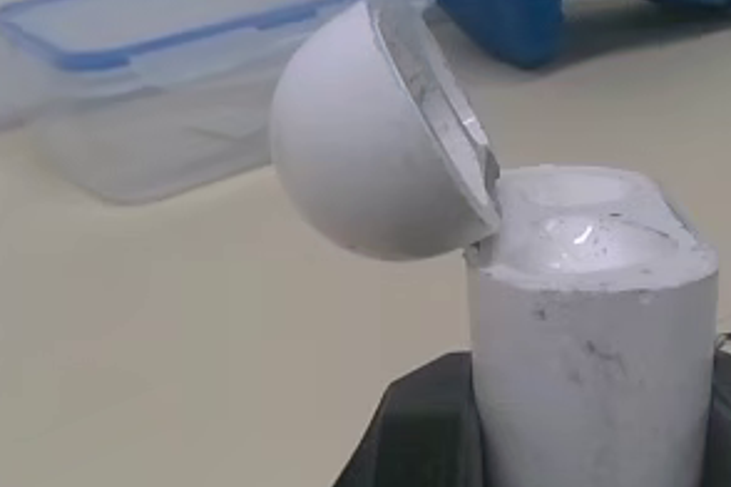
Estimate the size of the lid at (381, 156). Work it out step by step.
Real size ≈ 2.0 cm
Edge pixels: (317, 30), (432, 254)
Apparent size = √((432 − 317)² + (254 − 30)²) = 252 px
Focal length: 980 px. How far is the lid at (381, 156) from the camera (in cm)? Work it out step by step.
Depth = focal length × real size ÷ apparent size = 980 × 2.0 ÷ 252 = 7.8 cm
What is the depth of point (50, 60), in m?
0.445
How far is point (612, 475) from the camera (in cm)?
7.7
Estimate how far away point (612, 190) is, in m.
0.083
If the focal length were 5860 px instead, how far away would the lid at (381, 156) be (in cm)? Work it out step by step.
Depth = focal length × real size ÷ apparent size = 5860 × 2.0 ÷ 252 = 46.5 cm
